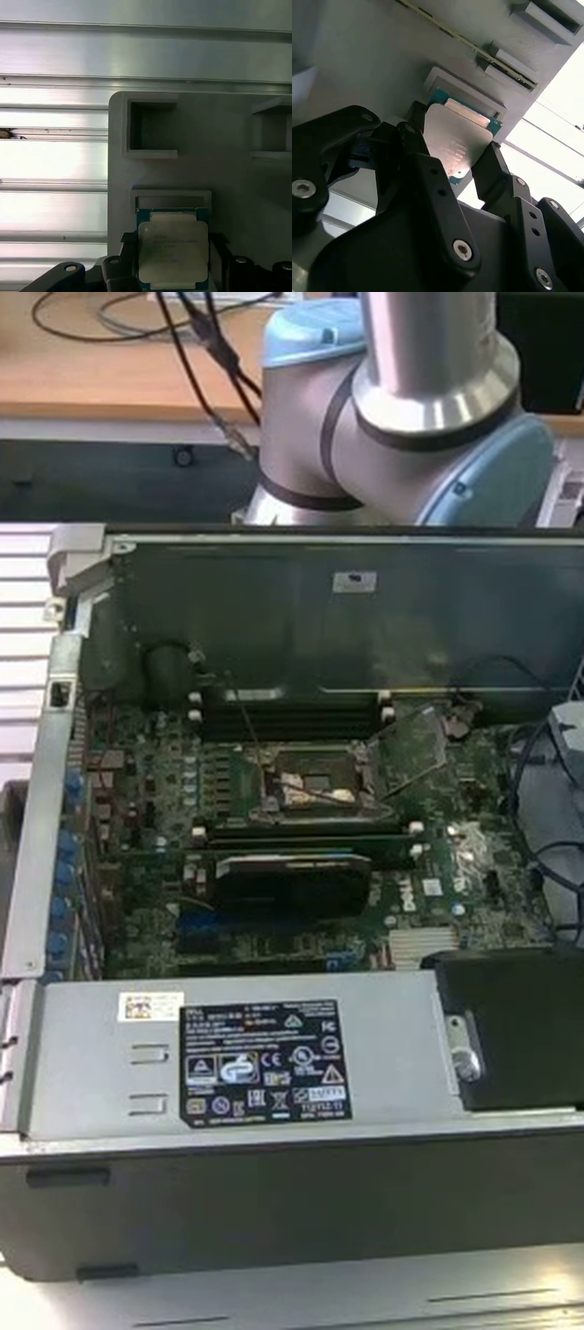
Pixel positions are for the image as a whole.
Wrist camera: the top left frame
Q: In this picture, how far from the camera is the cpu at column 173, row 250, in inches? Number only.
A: 5
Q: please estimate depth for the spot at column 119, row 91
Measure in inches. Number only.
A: 7
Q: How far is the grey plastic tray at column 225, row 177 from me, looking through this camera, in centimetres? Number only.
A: 18
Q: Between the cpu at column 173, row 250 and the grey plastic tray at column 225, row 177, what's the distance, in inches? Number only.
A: 3
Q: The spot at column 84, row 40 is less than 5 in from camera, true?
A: No.
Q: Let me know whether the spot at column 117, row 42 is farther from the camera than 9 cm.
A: Yes.
